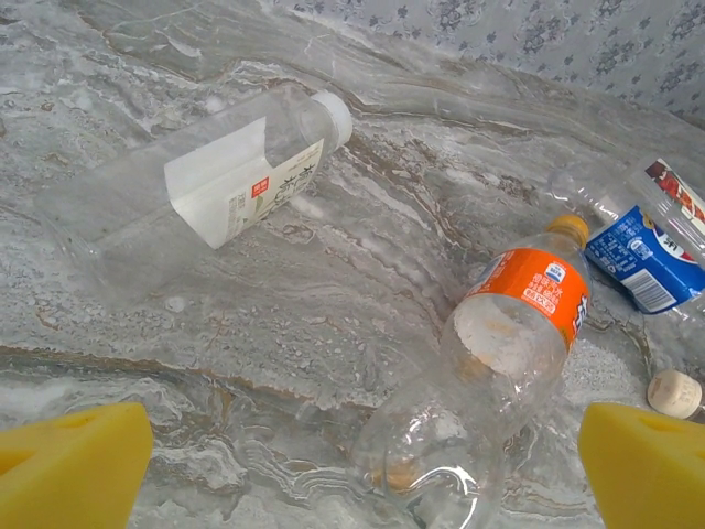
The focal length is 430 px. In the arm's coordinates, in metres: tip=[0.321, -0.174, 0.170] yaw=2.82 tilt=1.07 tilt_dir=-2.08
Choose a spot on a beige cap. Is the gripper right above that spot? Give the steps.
Beige cap: at (674, 392)
Going straight down, the gripper lands at: (263, 499)
Gap right in the image ≈ 0.272 m
Gap up in the image ≈ 0.072 m
Image right, in the arm's axes = (cos(yaw), sin(yaw)) = (cos(2.82), sin(2.82)) = (-0.949, 0.316)
Image up, in the arm's axes = (-sin(yaw), cos(yaw)) = (-0.316, -0.949)
Move = gap right · image right + gap up · image up = 0.272 · (-0.949, 0.316) + 0.072 · (-0.316, -0.949) = (-0.281, 0.018) m
New position = tip + move = (0.321, -0.174) + (-0.281, 0.018) = (0.040, -0.156) m
Length of the move = √((-0.281)² + 0.018²) = 0.282 m
Lined up (within 0.02 m)? 0.282 ≥ 0.02, so no
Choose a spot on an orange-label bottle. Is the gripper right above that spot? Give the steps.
Orange-label bottle: at (490, 353)
Going straight down, the gripper lands at: (263, 499)
Gap right in the image ≈ 0.101 m
Gap up in the image ≈ 0.065 m
Image right, in the arm's axes = (cos(yaw), sin(yaw)) = (cos(2.82), sin(2.82)) = (-0.949, 0.316)
Image up, in the arm's axes = (-sin(yaw), cos(yaw)) = (-0.316, -0.949)
Move = gap right · image right + gap up · image up = 0.101 · (-0.949, 0.316) + 0.065 · (-0.316, -0.949) = (-0.116, -0.030) m
New position = tip + move = (0.321, -0.174) + (-0.116, -0.030) = (0.205, -0.204) m
Length of the move = √((-0.116)² + (-0.030)²) = 0.120 m
Lined up (within 0.02 m)? 0.120 ≥ 0.02, so no
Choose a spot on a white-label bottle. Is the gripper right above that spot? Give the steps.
White-label bottle: at (237, 182)
Going straight down, the gripper lands at: (263, 499)
Gap right in the image ≈ -0.041 m
Gap up in the image ≈ 0.140 m
Image right, in the arm's axes = (cos(yaw), sin(yaw)) = (cos(2.82), sin(2.82)) = (-0.949, 0.316)
Image up, in the arm's axes = (-sin(yaw), cos(yaw)) = (-0.316, -0.949)
Move = gap right · image right + gap up · image up = -0.041 · (-0.949, 0.316) + 0.140 · (-0.316, -0.949) = (-0.005, -0.146) m
New position = tip + move = (0.321, -0.174) + (-0.005, -0.146) = (0.316, -0.320) m
Length of the move = √((-0.005)² + (-0.146)²) = 0.146 m
Lined up (within 0.02 m)? 0.146 ≥ 0.02, so no
